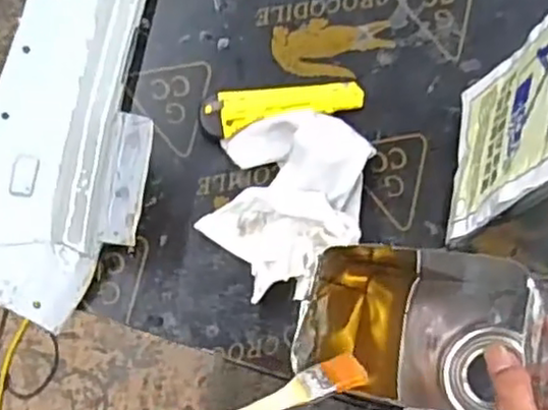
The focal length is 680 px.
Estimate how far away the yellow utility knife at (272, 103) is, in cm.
59.3
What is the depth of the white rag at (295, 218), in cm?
56.9
